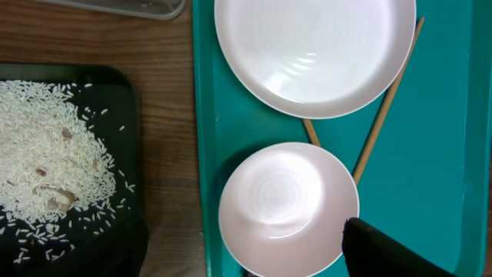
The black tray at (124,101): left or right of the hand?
left
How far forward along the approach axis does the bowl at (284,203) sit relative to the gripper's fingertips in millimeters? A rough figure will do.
125 mm
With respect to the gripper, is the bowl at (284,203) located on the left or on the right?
right
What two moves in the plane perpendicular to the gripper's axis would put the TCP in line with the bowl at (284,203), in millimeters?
right by 38 mm, down by 95 mm
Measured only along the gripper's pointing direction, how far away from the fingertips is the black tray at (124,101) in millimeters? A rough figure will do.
149 mm
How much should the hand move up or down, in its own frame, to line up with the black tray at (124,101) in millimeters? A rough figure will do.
up by 3 mm
